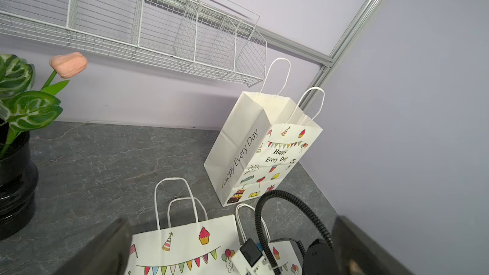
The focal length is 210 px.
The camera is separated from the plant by 0.258m.
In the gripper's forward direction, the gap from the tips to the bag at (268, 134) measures 0.337m.
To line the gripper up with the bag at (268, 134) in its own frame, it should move 0.095m to the right and 0.167m down.
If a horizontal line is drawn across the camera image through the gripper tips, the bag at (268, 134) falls above it.
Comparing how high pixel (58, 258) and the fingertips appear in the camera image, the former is lower.
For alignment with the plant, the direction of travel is left.
